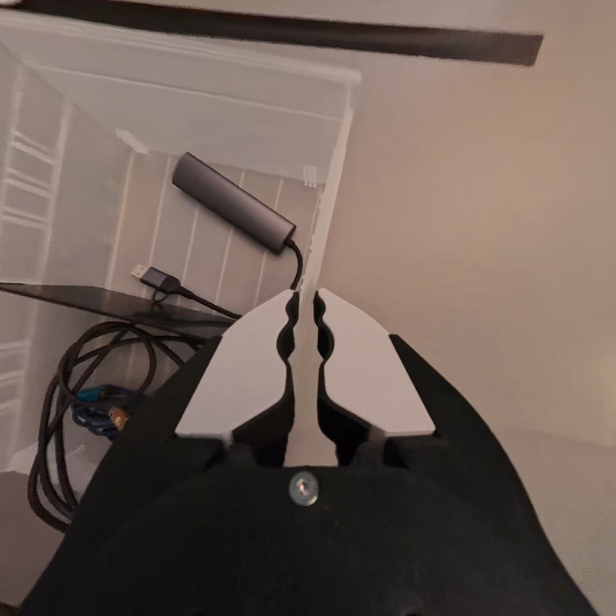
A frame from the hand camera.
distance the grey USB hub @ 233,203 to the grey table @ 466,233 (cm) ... 19.2
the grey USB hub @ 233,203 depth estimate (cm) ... 20.9
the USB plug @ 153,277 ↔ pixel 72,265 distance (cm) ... 5.8
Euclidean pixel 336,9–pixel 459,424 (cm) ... 31.2
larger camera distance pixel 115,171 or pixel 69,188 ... pixel 115,171
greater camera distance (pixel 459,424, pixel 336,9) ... pixel 336,9
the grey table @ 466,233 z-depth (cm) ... 21.1
